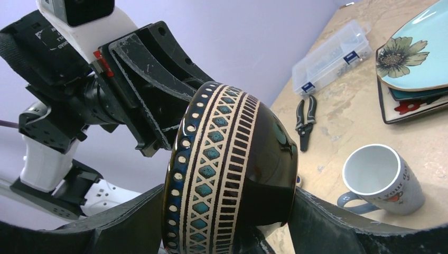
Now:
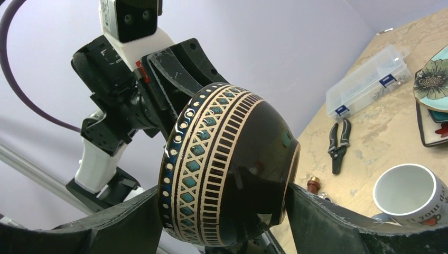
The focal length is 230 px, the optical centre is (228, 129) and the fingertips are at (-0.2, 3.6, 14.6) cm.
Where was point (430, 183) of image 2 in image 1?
[395, 163]
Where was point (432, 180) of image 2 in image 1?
[397, 161]
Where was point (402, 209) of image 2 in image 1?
[369, 188]
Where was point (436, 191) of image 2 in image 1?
[400, 171]
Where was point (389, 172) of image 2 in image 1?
[357, 153]
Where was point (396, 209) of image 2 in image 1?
[363, 188]
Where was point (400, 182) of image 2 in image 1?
[367, 162]
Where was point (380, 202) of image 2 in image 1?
[348, 182]
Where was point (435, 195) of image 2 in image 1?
[399, 175]
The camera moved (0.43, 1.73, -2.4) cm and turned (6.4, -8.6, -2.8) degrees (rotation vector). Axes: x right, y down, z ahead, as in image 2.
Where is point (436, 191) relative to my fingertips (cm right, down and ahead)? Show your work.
Same point in image 1: (400, 171)
Lens distortion: small
Without the rotation = (400, 171) rotated by (-6.4, 8.6, 2.8) degrees = (465, 217)
Shift in x = 465 - 436 = 29 px
Pixels from centre = 465 - 228 = 237 px
Depth = (focal length · move right - pixels from centre · move ahead) / shift = (230 · 0.43 - 237 · (-2.4)) / 29 = (98.9 - (-568.8)) / 29 = 667.7 / 29 = 23.0 cm
Right of the camera ≈ 21.1 cm
Down from the camera ≈ 6.2 cm
From the fingertips = (right, down, depth) - fingertips = (21.1, 6.2, 23.0) - (-0.2, 3.6, 14.6) = (21.3, 2.6, 8.4) cm
Is that point where the fingertips would close? no
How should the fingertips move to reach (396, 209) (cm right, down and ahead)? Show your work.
Same point in image 1: (363, 188)
Lens distortion: small
Without the rotation = (363, 188) rotated by (-6.4, 8.6, 2.8) degrees = (417, 233)
Shift in y = 233 - 209 = 24 px
Pixels from centre = 233 - 129 = 104 px
Depth = (focal length · move down - pixels from centre · move ahead) / shift = (230 · 1.73 - 104 · (-2.4)) / 24 = (397.9 - (-249.6)) / 24 = 647.5 / 24 = 27.0 cm
Right of the camera ≈ 20.1 cm
Down from the camera ≈ 9.5 cm
From the fingertips = (right, down, depth) - fingertips = (20.1, 9.5, 27.0) - (-0.2, 3.6, 14.6) = (20.3, 5.9, 12.4) cm
Is that point where the fingertips would close? no
